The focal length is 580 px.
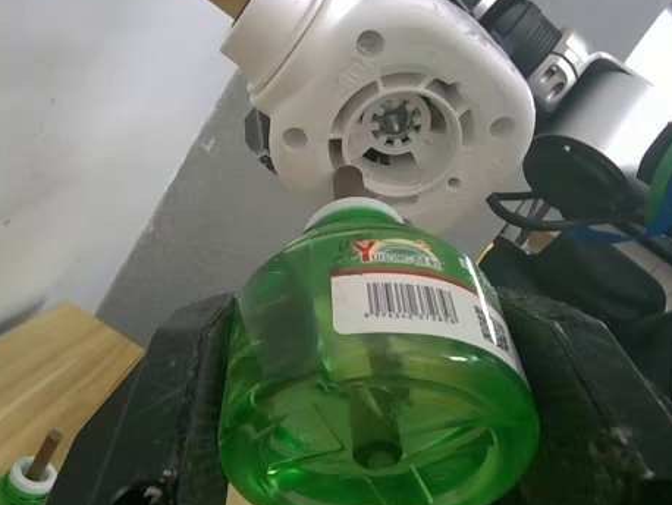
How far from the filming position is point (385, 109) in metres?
0.137

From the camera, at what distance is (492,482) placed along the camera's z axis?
8.1cm

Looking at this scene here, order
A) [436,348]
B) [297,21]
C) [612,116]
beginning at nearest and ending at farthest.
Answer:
[436,348]
[297,21]
[612,116]

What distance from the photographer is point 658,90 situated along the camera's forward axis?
276mm

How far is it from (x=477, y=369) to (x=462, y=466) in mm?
20

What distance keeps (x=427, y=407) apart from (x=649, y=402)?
0.97 inches

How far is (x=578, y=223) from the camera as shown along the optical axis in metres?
0.291

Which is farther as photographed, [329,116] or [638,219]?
[638,219]

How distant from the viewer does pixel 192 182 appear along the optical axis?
69.0 centimetres

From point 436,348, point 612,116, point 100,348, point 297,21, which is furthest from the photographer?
point 100,348

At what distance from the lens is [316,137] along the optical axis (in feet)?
0.451

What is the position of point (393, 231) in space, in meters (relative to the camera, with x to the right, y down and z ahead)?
(0.009, -0.003, 0.090)

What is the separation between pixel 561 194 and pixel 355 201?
0.214 meters

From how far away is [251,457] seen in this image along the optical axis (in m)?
0.077

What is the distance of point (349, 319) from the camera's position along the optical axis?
0.236 ft

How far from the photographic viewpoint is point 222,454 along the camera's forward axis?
0.076 m

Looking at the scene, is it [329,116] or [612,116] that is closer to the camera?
[329,116]

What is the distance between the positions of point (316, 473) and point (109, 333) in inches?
19.06

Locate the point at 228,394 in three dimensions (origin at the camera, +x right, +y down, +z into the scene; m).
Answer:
(-0.014, 0.019, 0.076)

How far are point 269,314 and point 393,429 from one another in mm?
23

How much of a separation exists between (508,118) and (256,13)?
0.208 ft

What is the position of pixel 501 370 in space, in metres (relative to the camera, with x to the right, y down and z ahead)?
(0.020, 0.014, 0.071)

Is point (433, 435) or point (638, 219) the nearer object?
point (433, 435)
